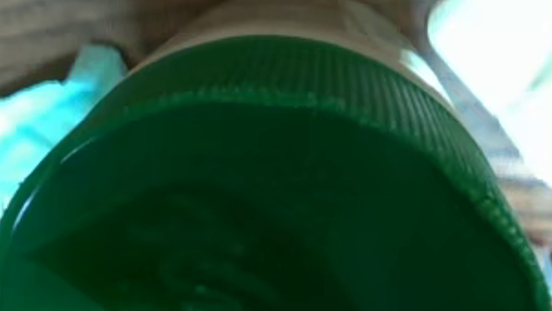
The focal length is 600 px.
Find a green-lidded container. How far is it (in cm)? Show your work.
Pixel: (267, 295)
Endpoints: (0, 223), (516, 223)
Span in the image = 516 − 0 = 516 px
Actual span ≈ 5.8 cm
Depth = focal length × actual span ÷ span in the image = 600 × 5.8 ÷ 516 = 6.7 cm
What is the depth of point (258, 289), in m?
0.070
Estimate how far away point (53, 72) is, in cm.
15.7
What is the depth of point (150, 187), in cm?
6.7
